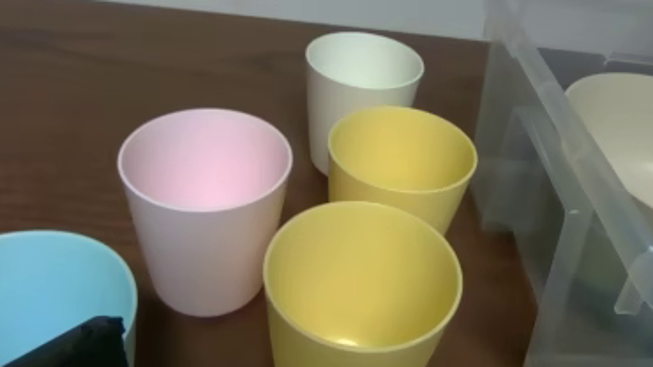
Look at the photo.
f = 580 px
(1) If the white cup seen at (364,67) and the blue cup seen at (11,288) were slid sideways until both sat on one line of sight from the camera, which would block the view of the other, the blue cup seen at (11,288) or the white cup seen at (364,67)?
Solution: The blue cup.
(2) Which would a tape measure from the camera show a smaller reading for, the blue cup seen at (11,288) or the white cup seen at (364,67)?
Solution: The blue cup.
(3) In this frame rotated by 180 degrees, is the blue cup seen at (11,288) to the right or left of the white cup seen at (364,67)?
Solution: Right.
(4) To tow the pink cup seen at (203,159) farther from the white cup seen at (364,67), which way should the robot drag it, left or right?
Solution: Left.
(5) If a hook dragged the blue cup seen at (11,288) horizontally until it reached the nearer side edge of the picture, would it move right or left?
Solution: Left.
